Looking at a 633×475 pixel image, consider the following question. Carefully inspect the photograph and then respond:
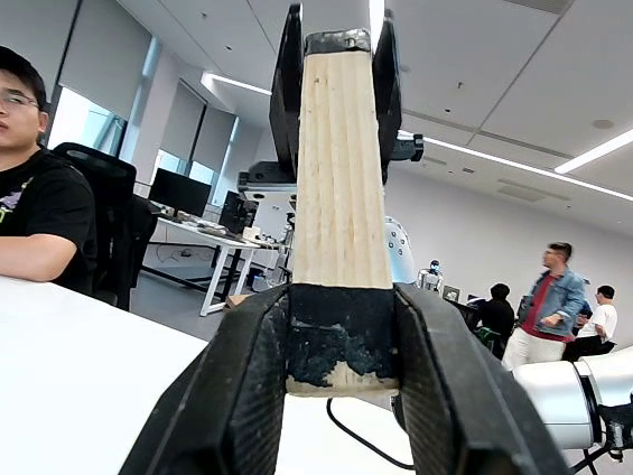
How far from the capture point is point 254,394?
0.061 metres

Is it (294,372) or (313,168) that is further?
(313,168)

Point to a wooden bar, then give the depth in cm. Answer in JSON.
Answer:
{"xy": [343, 183], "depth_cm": 11.5}

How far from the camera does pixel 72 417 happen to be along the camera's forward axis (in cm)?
41.5

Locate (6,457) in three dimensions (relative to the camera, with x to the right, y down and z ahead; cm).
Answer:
(-31.1, 22.0, 33.0)

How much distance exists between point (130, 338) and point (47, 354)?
0.146 meters

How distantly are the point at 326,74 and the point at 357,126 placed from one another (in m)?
0.030

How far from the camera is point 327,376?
0.270ft

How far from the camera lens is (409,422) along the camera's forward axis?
0.072 metres

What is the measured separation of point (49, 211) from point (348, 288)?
105.8cm

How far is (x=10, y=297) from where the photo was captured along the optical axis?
0.692m

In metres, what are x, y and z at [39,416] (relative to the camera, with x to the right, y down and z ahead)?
(-0.331, 0.214, 0.403)

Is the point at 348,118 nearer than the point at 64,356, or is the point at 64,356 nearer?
the point at 348,118

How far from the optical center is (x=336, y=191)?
113mm

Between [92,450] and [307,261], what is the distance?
438 millimetres

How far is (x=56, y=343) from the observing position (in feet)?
1.882

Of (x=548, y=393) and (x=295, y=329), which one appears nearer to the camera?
(x=295, y=329)

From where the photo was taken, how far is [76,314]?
712 mm
